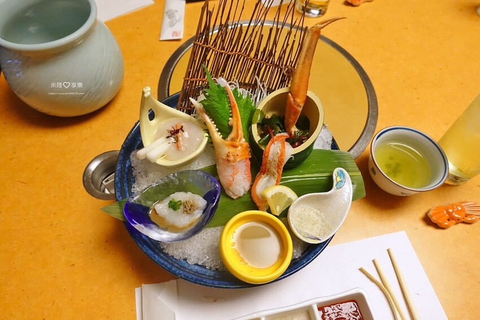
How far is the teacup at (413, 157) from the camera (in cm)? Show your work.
Edges: (368, 161), (448, 161)
Physical span ~ 9.6 cm
Span in the image = 448 - 368 = 80 px
Focal length ~ 320 px
Depth = focal length * physical span / span in the image = 320 * 9.6 / 80 = 38.4 cm
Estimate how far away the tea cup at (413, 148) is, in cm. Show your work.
Edges: (368, 161), (447, 161)
Physical span ~ 9.6 cm
Span in the image = 447 - 368 = 79 px
Depth = focal length * physical span / span in the image = 320 * 9.6 / 79 = 38.9 cm
